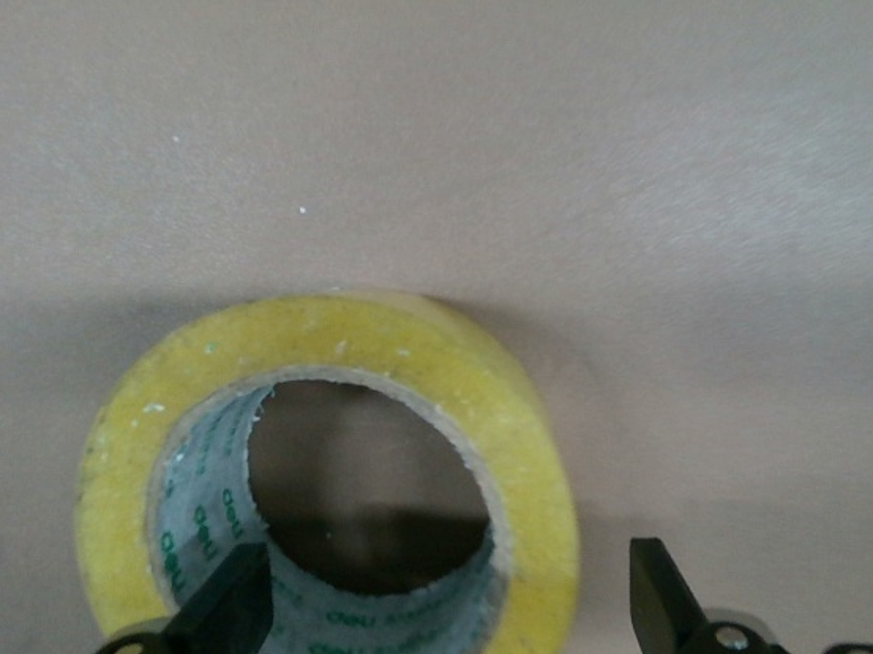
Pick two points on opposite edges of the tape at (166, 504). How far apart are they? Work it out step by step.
Actual span ≈ 10.6 cm
Edge pixels: (79, 498), (570, 498)
Span in the image = 570 − 79 = 491 px
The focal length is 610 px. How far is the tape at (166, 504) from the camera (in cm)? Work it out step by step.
Depth = focal length × actual span ÷ span in the image = 610 × 10.6 ÷ 491 = 13.2 cm
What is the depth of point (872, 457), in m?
0.170
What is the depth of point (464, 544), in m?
0.175
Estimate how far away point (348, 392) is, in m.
0.171
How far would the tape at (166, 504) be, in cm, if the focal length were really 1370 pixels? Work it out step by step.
Depth = focal length × actual span ÷ span in the image = 1370 × 10.6 ÷ 491 = 29.6 cm
